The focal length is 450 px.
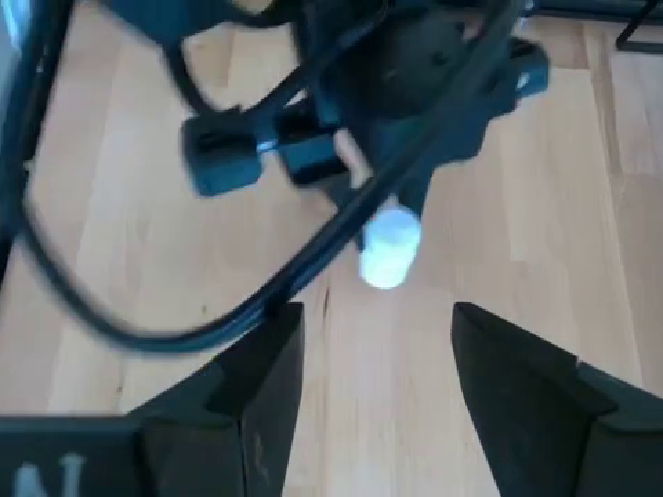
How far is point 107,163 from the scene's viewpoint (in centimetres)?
34.9

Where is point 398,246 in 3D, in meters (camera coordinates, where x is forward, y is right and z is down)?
(0.242, 0.036, -0.001)

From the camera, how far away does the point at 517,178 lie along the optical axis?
37.1cm

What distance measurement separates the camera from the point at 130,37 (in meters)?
0.384

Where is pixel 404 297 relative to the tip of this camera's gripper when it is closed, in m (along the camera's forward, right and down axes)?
(0.225, 0.044, 0.019)

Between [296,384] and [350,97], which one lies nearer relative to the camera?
[296,384]

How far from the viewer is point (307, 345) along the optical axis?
1.046ft

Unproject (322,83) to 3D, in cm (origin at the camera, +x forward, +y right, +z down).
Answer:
(18.6, -0.4, -7.0)

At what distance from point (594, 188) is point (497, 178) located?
0.279 ft

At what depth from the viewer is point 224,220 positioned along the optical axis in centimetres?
34.2

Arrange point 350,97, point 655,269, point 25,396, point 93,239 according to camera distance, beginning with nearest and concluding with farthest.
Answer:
1. point 350,97
2. point 25,396
3. point 93,239
4. point 655,269

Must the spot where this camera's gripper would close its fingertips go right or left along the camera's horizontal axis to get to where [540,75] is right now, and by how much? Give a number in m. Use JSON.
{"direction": "right", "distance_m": 0.091}

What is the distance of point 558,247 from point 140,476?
0.378 m

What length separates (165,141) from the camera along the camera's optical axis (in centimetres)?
35.8

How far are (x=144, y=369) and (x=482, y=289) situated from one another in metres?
0.255

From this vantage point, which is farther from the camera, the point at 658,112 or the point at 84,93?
the point at 658,112

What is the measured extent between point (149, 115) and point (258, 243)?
14.5cm

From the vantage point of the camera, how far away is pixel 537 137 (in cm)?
38.4

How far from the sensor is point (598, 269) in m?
0.352

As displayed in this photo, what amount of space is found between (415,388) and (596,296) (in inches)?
6.45

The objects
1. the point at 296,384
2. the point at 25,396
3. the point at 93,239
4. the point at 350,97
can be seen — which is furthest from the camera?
the point at 93,239

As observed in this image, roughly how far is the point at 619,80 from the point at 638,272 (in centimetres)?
18.6

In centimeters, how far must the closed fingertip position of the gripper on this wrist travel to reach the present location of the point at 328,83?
11.4

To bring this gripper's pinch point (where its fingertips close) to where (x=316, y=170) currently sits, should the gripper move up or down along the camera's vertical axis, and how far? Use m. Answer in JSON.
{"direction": "up", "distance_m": 0.054}

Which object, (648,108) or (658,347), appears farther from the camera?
(648,108)

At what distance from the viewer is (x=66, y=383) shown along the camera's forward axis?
11.84 inches

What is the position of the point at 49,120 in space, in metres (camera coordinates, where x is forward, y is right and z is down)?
(0.357, -0.231, -0.104)
